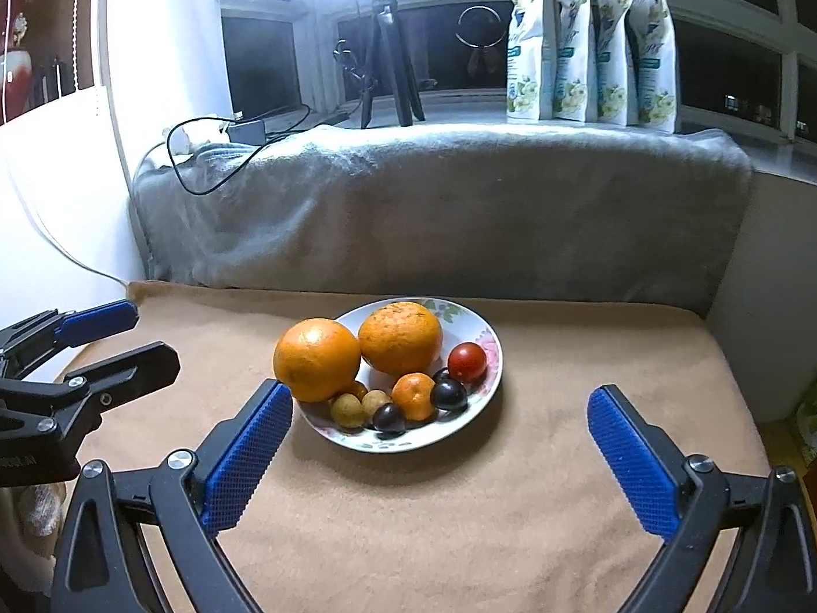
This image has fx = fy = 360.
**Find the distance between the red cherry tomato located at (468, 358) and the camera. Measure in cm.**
about 26.9 centimeters

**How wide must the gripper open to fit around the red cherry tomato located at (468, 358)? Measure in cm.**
about 3.2 centimeters

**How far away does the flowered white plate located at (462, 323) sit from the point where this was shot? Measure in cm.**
about 33.3 centimeters

